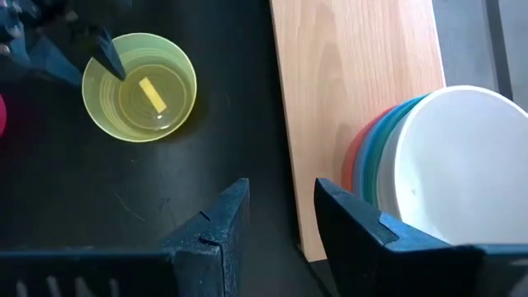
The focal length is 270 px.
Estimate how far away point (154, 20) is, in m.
0.337
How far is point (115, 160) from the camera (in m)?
0.322
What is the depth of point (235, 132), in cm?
33.9
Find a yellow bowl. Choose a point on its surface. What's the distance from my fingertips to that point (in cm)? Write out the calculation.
Where the fingertips would meet: pixel (289, 194), depth ≈ 10.9 cm
Yellow bowl: pixel (138, 107), depth ≈ 32.8 cm
Ahead = object depth − fingertip depth = 32.8 − 10.9 = 21.9 cm
Right of the fingertips ≈ -16.4 cm
Down from the fingertips ≈ -6.9 cm
Total distance = √(ahead² + right² + down²) = √(21.9² + (-16.4)² + (-6.9)²) = 28.2 cm
